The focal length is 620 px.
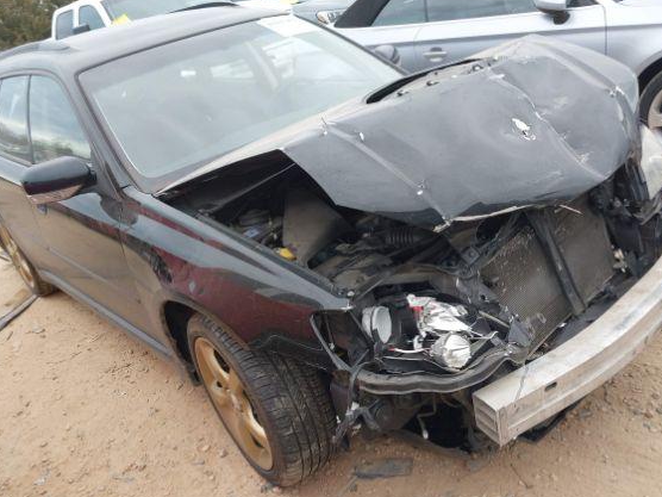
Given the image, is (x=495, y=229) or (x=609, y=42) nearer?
(x=495, y=229)

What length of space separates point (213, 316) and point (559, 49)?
1.99 metres

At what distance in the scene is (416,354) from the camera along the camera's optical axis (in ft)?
6.33

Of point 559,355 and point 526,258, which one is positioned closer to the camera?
point 559,355

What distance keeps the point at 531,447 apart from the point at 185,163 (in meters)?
1.87

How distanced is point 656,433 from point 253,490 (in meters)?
1.63

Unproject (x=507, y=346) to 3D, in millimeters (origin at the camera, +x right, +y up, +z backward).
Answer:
(546, -302, -1921)

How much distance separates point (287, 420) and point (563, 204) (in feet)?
4.02

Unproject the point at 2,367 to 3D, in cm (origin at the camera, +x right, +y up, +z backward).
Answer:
(-215, -78, -402)

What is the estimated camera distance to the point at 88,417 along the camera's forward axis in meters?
3.32

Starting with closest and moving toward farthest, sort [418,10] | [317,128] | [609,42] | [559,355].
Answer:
[559,355], [317,128], [609,42], [418,10]

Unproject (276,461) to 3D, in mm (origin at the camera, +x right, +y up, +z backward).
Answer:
(-207, -815, -2355)

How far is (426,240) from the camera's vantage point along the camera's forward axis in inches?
87.1

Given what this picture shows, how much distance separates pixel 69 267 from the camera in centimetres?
359

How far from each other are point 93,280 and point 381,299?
192cm

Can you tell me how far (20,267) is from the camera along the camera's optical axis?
4.93 meters

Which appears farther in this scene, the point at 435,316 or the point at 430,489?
the point at 430,489

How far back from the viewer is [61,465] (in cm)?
302

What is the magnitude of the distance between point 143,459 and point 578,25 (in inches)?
158

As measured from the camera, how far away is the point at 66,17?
353 inches

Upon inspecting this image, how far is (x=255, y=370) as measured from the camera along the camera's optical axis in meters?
2.26

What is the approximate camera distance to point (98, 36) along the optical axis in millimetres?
3428

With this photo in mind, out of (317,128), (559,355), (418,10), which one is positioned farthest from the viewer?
(418,10)
